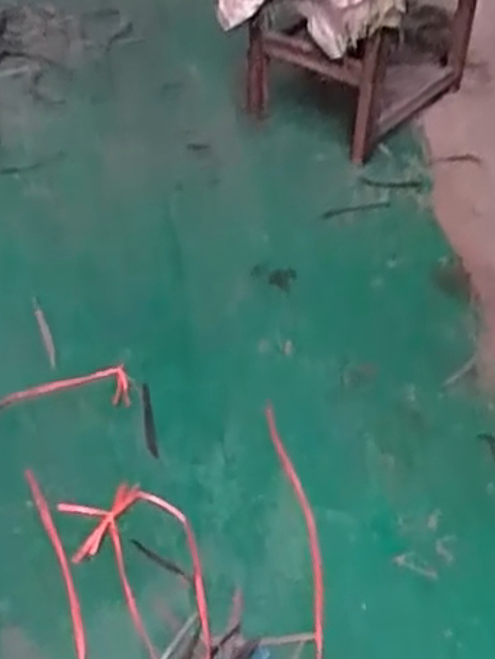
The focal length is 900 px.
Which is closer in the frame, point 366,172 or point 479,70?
point 366,172

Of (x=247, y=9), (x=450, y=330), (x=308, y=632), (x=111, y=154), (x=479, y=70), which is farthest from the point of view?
(x=479, y=70)

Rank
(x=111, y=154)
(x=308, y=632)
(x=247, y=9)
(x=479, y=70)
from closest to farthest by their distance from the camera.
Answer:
(x=308, y=632), (x=247, y=9), (x=111, y=154), (x=479, y=70)

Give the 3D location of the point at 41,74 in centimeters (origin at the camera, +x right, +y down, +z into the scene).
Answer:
(-31.4, -38.0, 145.3)

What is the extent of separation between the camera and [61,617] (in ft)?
2.71

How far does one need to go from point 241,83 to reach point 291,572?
79.4 centimetres

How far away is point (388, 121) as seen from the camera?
4.424 feet

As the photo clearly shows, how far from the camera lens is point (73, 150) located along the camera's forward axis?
4.596 ft

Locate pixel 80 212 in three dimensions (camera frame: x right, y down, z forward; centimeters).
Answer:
(-23.6, -16.0, 131.9)

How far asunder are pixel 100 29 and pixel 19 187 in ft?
1.31

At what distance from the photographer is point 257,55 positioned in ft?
4.43

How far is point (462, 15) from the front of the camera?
1.49 meters

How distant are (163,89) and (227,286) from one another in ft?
1.35

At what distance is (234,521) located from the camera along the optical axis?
947 millimetres

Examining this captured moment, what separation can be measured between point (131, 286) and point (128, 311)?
0.138 feet

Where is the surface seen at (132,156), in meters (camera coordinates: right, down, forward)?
(-0.170, -0.251, 1.397)

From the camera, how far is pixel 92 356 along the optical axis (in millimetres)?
1205

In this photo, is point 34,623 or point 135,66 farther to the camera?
point 135,66

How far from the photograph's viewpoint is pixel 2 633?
807mm

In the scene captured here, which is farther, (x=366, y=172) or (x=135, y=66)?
(x=135, y=66)

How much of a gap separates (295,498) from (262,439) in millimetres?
118

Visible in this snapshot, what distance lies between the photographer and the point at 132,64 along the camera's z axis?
149.5 cm

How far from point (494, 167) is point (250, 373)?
56.4cm
